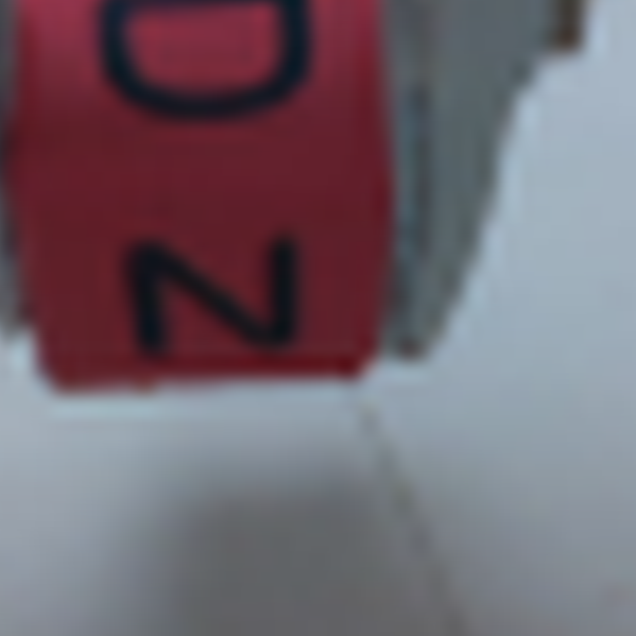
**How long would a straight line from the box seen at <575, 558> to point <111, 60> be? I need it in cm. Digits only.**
10.3

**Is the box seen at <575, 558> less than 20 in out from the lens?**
yes

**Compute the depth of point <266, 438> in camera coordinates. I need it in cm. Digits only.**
24.9

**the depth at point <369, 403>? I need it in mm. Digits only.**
251

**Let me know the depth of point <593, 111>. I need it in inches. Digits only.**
11.0

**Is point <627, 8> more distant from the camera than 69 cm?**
no

